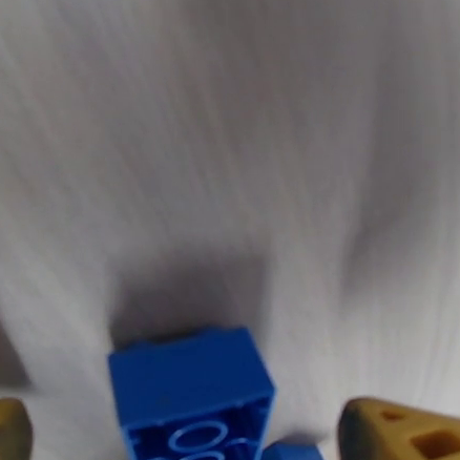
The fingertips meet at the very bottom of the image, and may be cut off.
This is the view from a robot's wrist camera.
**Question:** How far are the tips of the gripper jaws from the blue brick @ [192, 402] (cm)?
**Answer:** About 1.8 cm.

